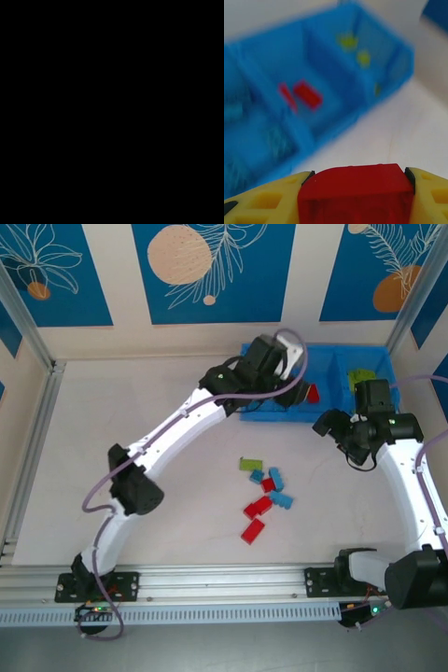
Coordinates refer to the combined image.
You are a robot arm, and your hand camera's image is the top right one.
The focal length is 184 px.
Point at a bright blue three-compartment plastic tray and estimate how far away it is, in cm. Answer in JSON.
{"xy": [389, 56], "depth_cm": 46.1}
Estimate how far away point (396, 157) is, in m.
0.399
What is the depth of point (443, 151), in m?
0.431
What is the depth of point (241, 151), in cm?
33.4
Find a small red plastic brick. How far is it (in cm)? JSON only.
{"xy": [355, 198], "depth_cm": 6.8}
